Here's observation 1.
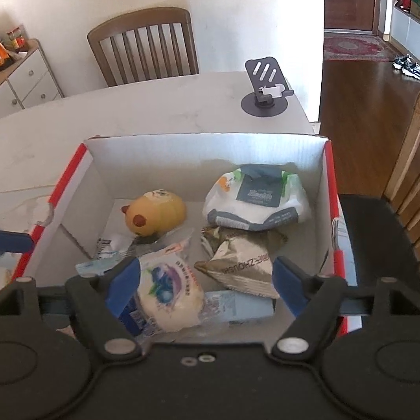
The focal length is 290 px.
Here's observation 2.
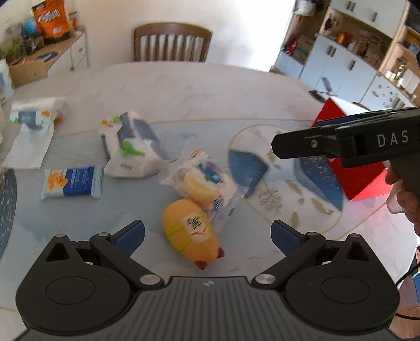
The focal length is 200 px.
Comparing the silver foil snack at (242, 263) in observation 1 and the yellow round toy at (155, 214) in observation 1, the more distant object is the yellow round toy.
